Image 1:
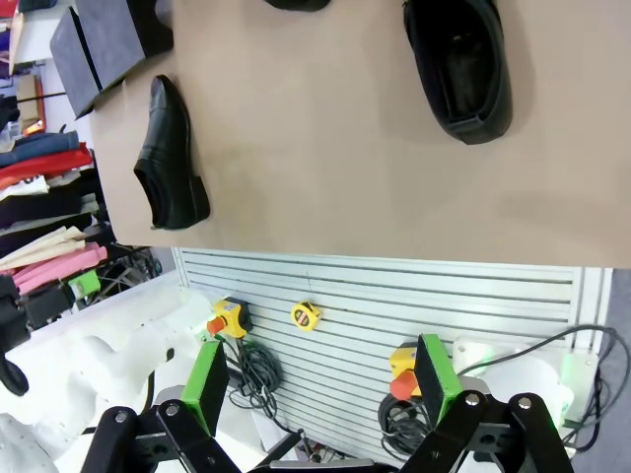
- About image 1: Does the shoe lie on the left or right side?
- Left
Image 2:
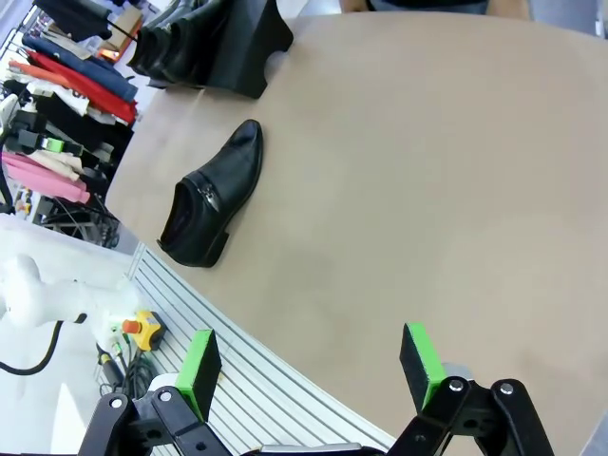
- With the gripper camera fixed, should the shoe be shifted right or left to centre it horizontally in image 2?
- Right
